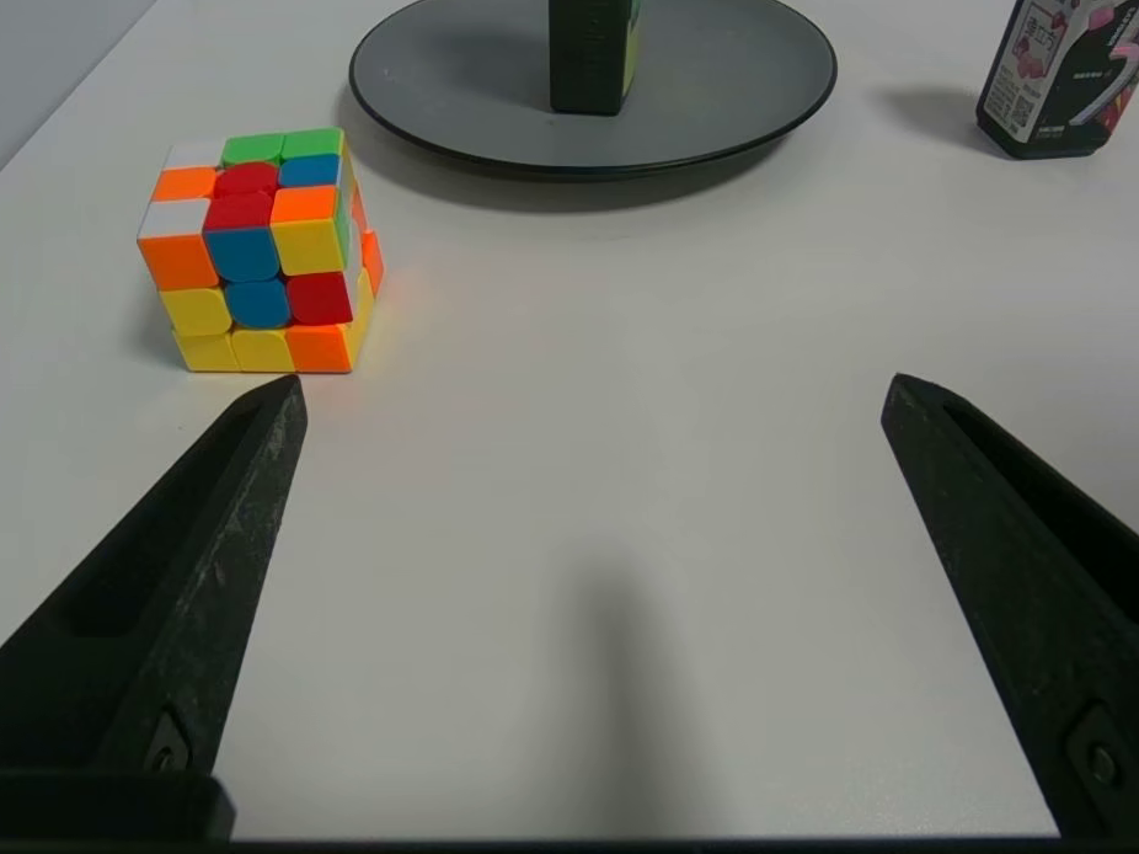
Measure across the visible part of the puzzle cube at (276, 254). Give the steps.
Real size: about 7.7 cm
Endpoints: (147, 266), (379, 246)
Size in pixels = sqrt((379 - 147)^2 + (266 - 246)^2) = 233 px
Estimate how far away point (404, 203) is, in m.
0.334
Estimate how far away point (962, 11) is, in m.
0.445
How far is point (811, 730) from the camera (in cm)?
17.7
